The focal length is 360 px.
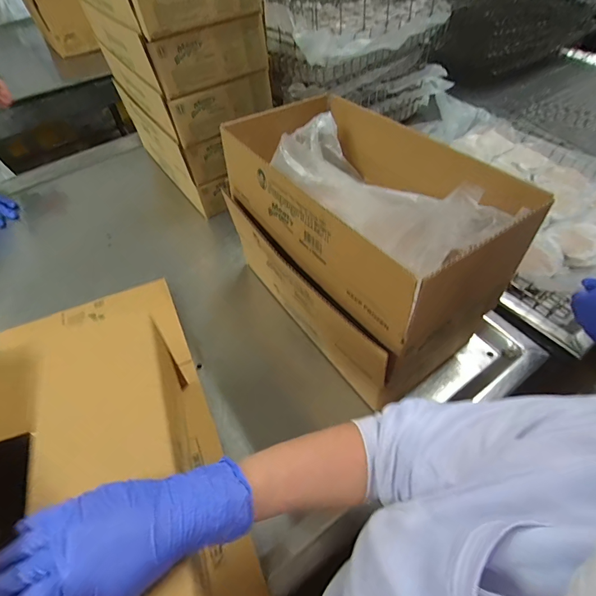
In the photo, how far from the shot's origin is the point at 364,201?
50.7 cm

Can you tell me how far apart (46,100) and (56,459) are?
1475 millimetres

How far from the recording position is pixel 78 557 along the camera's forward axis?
0.219 metres

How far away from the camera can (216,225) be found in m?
0.844

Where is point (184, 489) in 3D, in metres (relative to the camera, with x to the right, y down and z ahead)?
(-0.083, 0.140, 0.266)

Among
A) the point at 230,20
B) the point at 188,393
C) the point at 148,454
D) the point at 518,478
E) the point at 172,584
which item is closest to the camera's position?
the point at 518,478

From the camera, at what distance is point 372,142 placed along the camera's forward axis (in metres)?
0.590

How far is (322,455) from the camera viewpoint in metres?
0.312

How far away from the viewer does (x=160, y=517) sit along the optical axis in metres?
0.248

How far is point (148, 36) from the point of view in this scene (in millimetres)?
570

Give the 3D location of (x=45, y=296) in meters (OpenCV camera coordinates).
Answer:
(-0.555, -0.003, 0.802)

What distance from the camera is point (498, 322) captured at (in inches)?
24.10

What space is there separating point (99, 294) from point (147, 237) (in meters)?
0.160

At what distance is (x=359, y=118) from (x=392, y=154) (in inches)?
2.99

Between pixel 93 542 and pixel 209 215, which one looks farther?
pixel 209 215

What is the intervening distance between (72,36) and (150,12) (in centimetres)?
124.2

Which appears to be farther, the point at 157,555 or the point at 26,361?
the point at 26,361

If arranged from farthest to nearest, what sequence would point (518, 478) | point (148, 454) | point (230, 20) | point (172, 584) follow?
1. point (230, 20)
2. point (148, 454)
3. point (172, 584)
4. point (518, 478)

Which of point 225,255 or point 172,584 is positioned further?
point 225,255

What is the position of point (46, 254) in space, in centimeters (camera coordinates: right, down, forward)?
(-61.2, -10.6, 88.8)

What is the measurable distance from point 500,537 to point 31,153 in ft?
9.343

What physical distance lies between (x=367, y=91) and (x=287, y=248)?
0.575 meters

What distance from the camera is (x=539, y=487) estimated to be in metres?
0.209
